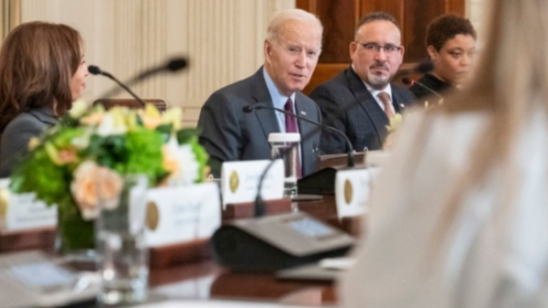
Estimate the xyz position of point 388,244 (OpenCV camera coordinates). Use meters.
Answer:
(0.11, 0.09, 1.26)

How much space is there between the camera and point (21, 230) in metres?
2.35

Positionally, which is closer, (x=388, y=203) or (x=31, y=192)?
(x=388, y=203)

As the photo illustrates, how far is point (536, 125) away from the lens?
1.23 m

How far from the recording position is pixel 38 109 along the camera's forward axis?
430 cm

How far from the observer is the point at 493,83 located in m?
1.25

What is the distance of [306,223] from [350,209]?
0.63 m

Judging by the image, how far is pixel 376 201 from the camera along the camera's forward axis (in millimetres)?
1288

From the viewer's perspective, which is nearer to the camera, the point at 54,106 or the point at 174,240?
the point at 174,240

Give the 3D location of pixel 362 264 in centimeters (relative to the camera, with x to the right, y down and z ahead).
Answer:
(9, 11, 127)

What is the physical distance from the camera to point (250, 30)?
25.4 ft

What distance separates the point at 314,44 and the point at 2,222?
3.13 meters

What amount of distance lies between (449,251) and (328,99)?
4.55 metres

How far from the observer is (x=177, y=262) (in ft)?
7.20

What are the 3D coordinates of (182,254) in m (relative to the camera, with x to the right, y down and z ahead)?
(-0.16, 0.18, 2.21)

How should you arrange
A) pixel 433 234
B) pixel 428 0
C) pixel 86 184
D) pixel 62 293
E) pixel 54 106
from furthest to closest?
pixel 428 0, pixel 54 106, pixel 86 184, pixel 62 293, pixel 433 234

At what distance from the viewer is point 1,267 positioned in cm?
161

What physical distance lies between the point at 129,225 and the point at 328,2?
6.22 meters

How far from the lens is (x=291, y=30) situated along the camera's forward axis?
5313 millimetres

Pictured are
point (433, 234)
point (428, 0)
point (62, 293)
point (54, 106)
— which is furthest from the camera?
point (428, 0)

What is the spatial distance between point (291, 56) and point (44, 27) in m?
1.16

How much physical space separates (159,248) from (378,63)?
3849 millimetres

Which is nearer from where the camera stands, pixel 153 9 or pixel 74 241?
pixel 74 241
